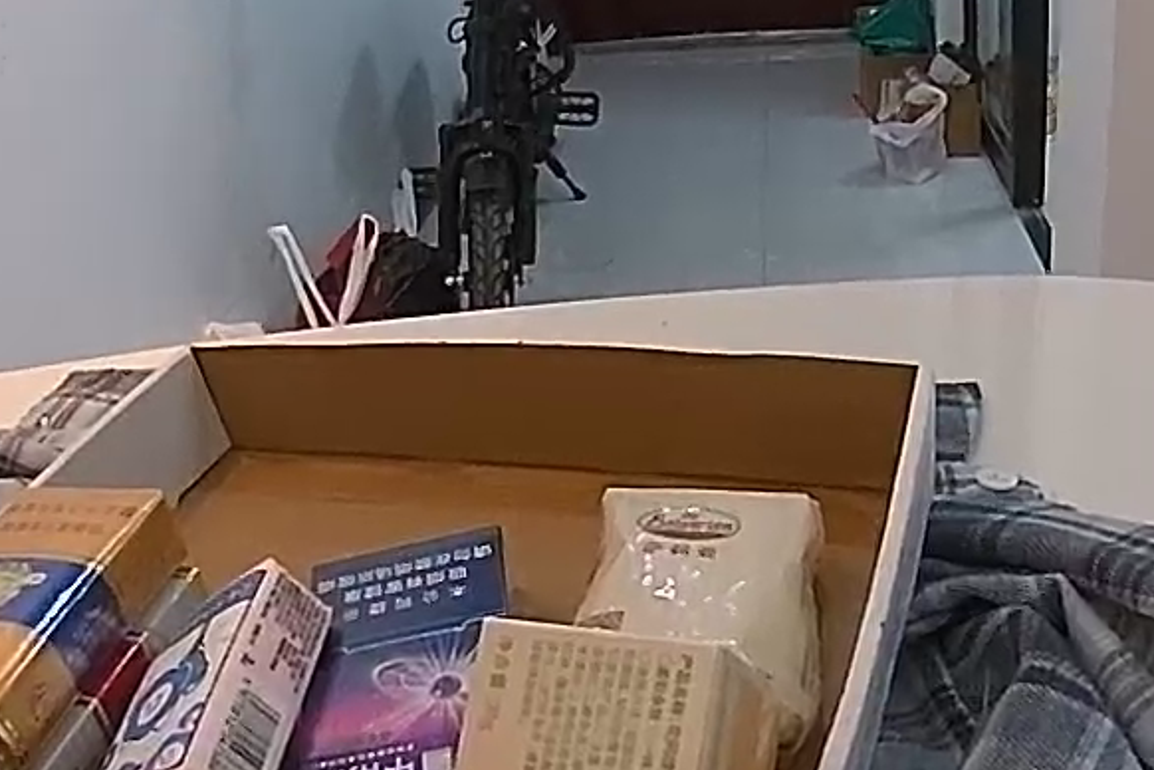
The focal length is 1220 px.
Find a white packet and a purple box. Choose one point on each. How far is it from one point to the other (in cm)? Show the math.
White packet: pixel (706, 570), depth ≈ 26.8 cm
Purple box: pixel (401, 687), depth ≈ 25.9 cm
Difference in the image plane ≈ 7.1 cm
Depth difference = 26.8 - 25.9 = 0.9 cm
Distance = √(difference in the image plane² + depth difference²) = √(7.1² + 0.9²) = 7.2 cm
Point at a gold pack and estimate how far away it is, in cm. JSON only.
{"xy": [2, 640], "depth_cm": 24.6}
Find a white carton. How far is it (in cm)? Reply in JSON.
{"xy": [213, 709], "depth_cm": 23.1}
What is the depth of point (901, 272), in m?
2.262
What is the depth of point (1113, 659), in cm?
25.4
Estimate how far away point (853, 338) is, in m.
0.441
